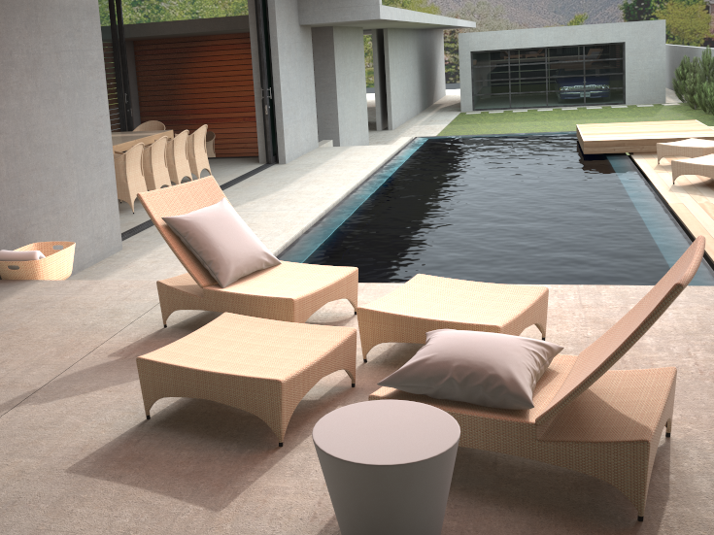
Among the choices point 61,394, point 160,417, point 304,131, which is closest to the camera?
point 160,417

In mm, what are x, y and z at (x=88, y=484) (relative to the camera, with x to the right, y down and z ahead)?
(-1045, 844, 3389)

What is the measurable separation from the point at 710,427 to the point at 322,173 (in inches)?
391

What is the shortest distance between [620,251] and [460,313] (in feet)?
12.3

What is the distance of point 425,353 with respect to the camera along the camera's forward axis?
3.39 metres

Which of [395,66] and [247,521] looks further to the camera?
[395,66]

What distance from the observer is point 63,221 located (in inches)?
299

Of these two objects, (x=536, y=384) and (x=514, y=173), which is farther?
(x=514, y=173)

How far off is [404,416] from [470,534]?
1.46ft

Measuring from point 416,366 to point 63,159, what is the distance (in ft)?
17.4

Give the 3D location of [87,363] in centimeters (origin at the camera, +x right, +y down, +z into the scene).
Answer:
(-147, 52, 469)

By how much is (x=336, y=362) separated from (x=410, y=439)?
1245 millimetres

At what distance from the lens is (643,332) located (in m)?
2.84

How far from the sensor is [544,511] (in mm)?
3098

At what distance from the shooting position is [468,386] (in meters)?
3.24

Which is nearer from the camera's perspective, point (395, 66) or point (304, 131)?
point (304, 131)

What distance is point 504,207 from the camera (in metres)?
9.86

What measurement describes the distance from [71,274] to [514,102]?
24.6 m

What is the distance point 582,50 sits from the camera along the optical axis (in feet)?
96.3

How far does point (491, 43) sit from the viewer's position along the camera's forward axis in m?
29.7

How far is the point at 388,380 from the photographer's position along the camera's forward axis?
333cm

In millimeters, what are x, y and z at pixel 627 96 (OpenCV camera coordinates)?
(9163, -5820, 29337)

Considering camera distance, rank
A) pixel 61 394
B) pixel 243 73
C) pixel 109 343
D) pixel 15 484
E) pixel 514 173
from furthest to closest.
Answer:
pixel 243 73 → pixel 514 173 → pixel 109 343 → pixel 61 394 → pixel 15 484
